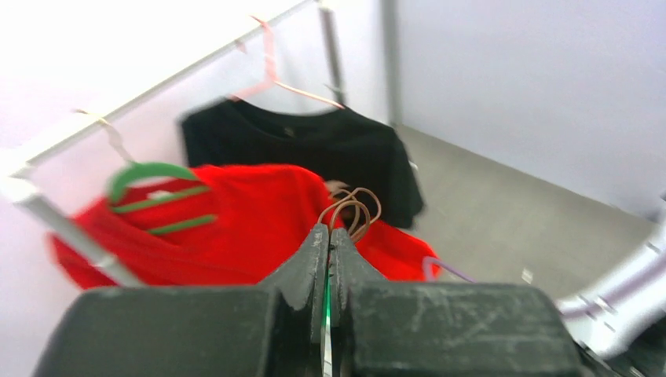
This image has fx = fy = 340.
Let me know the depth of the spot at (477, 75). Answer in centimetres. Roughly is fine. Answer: It's roughly 85 centimetres from the lens.
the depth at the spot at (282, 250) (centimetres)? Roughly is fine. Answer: The spot at (282, 250) sits about 58 centimetres away.
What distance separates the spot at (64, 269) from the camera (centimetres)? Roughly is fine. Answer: Approximately 52 centimetres.
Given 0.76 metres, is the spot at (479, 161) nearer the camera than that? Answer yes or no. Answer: No.
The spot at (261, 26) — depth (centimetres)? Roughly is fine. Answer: It's roughly 47 centimetres from the lens.
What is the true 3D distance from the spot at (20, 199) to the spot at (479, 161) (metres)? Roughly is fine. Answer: Around 0.96 metres.
